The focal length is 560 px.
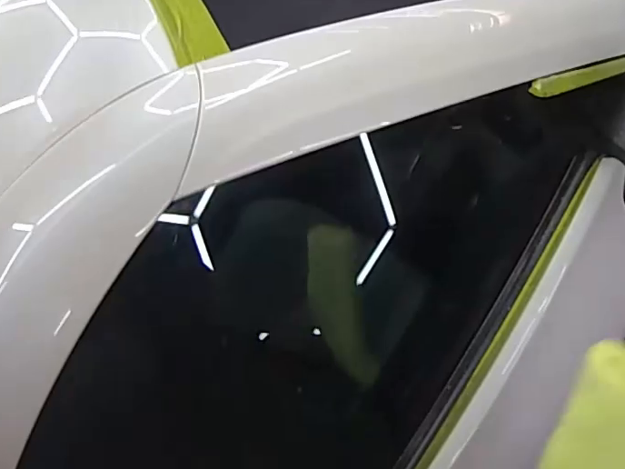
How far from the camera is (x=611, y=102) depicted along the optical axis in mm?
492

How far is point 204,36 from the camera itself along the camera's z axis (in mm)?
348

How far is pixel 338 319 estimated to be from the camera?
0.57 meters

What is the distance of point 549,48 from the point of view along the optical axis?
43.1 cm

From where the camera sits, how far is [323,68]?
337mm

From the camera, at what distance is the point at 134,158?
0.32m

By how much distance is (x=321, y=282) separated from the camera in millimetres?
580

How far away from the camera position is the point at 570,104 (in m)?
0.46

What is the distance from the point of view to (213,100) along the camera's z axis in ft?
1.04
